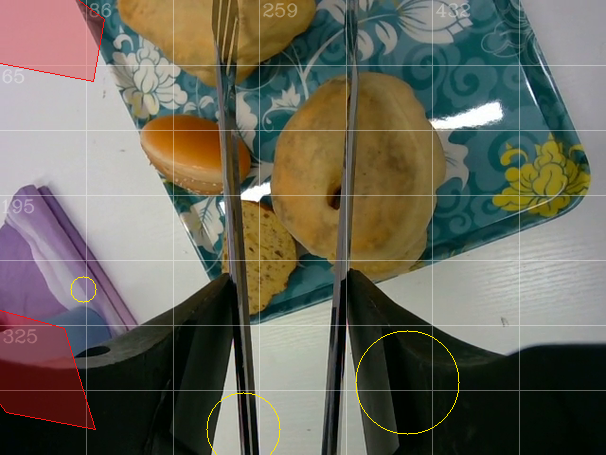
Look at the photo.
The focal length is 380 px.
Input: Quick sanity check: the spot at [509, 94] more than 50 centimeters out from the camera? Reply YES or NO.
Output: NO
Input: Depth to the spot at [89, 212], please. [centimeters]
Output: Roughly 35.3 centimeters
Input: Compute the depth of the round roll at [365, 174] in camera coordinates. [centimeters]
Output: Roughly 19.7 centimeters
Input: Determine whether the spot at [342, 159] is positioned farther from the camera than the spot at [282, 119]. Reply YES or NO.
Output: NO
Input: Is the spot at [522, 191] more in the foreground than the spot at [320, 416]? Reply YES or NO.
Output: YES
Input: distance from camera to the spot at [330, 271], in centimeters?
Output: Roughly 27.8 centimeters
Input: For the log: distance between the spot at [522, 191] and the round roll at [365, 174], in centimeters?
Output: Roughly 10.4 centimeters
